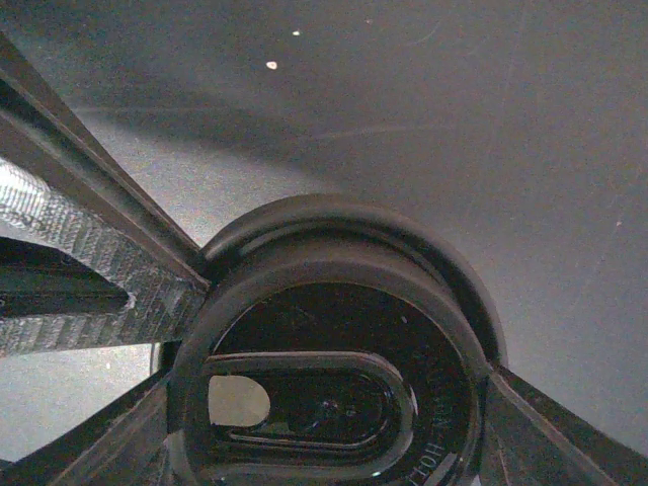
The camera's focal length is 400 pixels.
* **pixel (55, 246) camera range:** 2.7 inches
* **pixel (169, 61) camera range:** 6.9 inches
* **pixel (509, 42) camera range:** 6.9 inches
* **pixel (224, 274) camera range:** 3.6 inches
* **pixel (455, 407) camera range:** 3.2 inches
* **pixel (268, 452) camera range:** 3.4 inches
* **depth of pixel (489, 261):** 7.4 inches
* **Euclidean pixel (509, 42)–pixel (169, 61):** 6.0 inches
